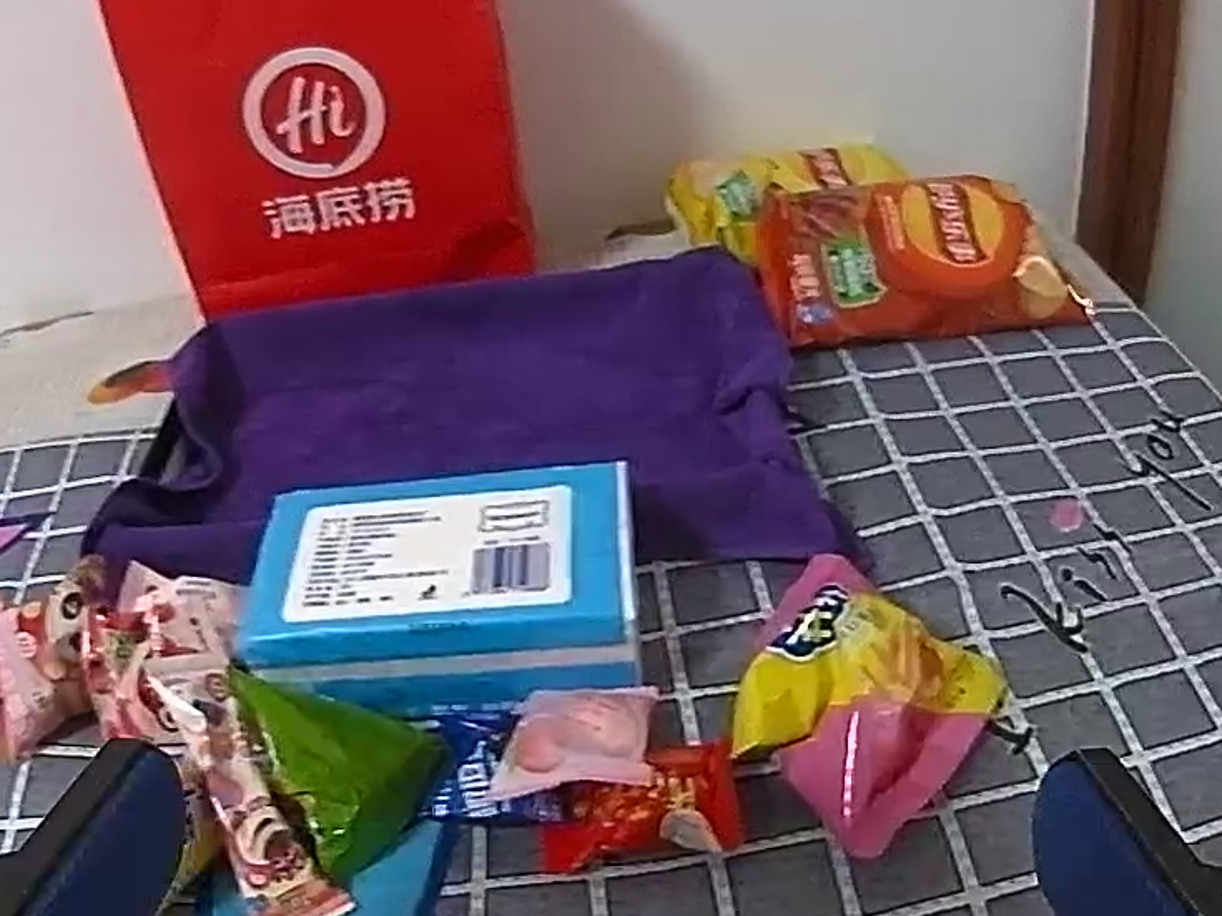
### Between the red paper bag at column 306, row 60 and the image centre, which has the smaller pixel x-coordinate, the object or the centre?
the object

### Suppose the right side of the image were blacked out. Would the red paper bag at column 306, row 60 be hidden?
no

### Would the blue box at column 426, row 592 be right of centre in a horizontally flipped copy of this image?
yes

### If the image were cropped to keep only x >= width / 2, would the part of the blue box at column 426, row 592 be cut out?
yes

